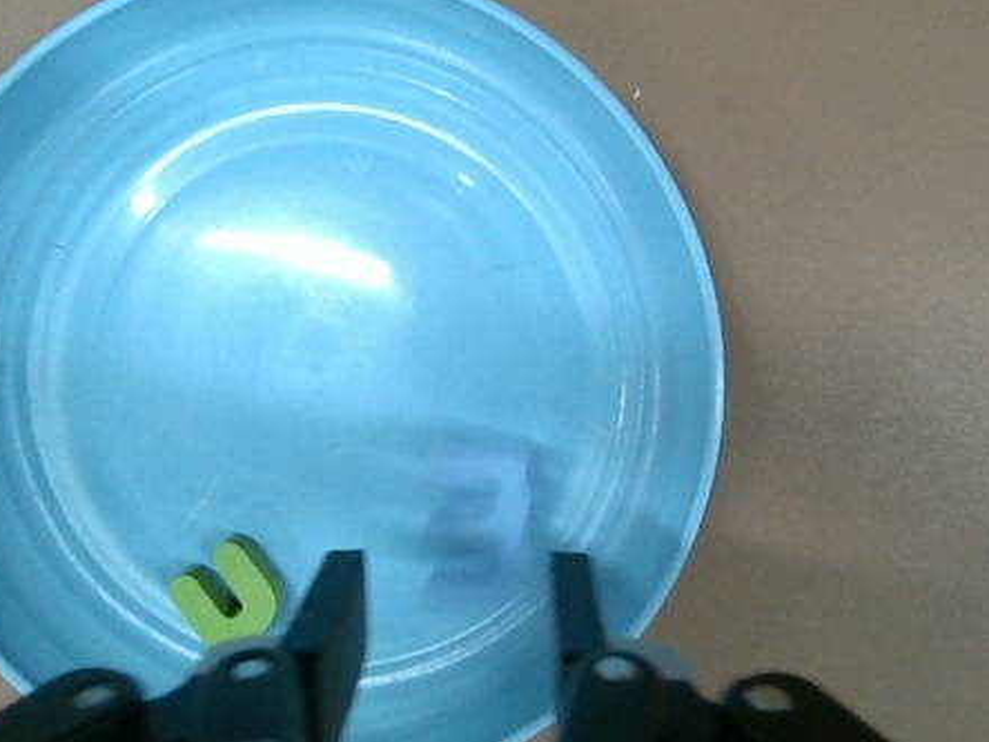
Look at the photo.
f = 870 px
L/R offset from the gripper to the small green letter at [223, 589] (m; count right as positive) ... -0.064
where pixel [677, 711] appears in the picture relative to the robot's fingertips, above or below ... below
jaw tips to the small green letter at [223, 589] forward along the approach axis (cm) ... 5.8
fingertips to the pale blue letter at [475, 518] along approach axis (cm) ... 5.7
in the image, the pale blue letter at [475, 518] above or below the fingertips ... above
